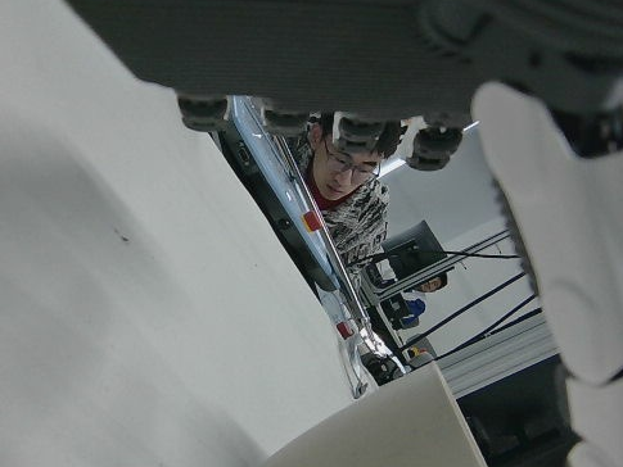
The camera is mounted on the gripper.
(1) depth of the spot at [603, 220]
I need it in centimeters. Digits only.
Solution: 7.4
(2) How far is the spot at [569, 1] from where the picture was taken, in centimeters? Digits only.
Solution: 6.2
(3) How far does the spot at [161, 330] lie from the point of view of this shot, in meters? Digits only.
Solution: 0.275
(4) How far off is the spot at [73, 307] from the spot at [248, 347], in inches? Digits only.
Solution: 7.2
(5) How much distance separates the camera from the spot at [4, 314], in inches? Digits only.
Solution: 7.0
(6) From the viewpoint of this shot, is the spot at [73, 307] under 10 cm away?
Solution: No.
